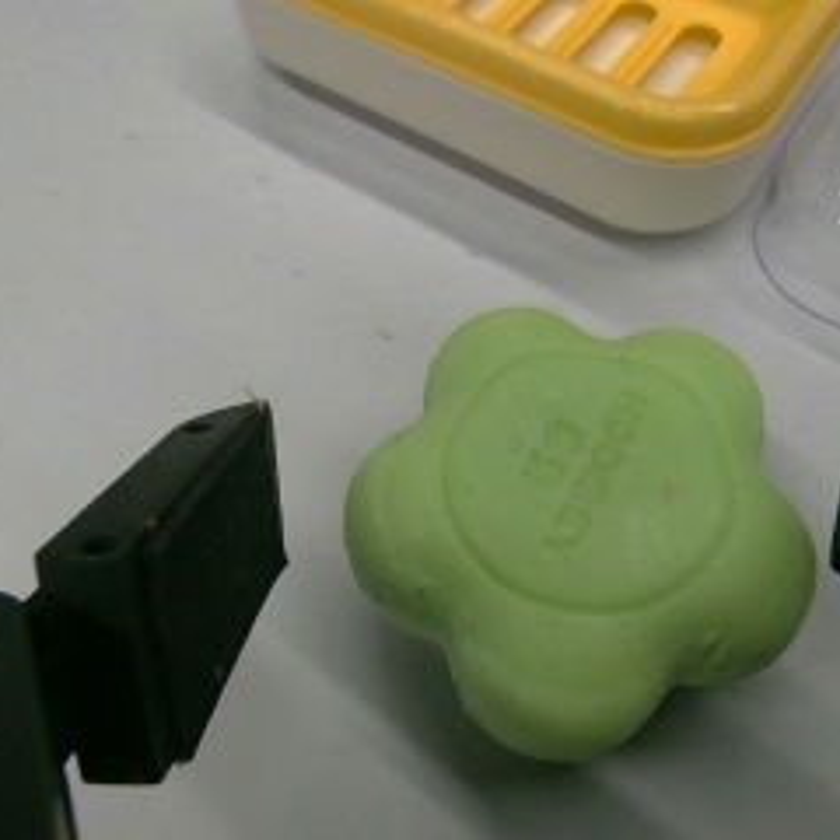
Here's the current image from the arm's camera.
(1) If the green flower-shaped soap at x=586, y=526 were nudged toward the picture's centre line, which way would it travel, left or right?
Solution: left
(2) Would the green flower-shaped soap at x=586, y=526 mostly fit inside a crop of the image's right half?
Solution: yes
